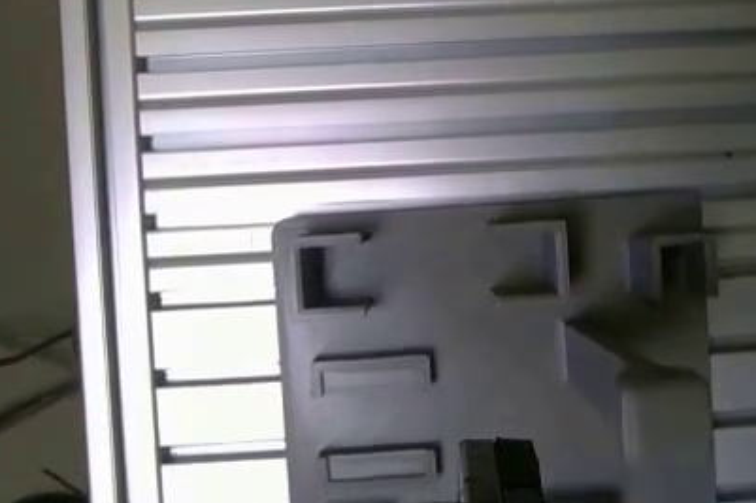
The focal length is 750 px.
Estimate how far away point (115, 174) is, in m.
0.374
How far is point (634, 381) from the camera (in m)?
0.240
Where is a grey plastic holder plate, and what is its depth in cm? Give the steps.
Location: (543, 324)
Edge pixels: (285, 389), (708, 361)
Apparent size = √((708 − 285)² + (389 − 361)²) = 424 px
Physical size ≈ 21.4 cm
Distance = focal length × physical size / apparent size = 750 × 21.4 / 424 = 37.9 cm
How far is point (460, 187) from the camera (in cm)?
37.8
